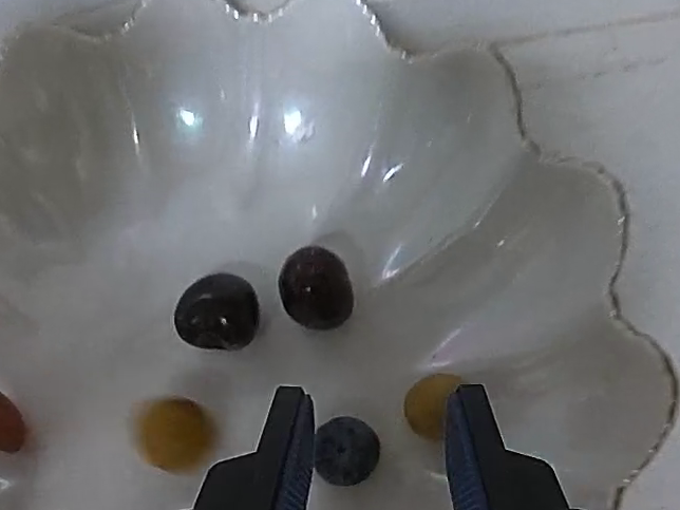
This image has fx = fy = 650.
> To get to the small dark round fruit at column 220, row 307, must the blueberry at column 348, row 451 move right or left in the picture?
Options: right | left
left
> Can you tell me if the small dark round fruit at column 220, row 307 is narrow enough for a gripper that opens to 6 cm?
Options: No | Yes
Yes
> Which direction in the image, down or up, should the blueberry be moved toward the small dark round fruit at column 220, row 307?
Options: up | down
up
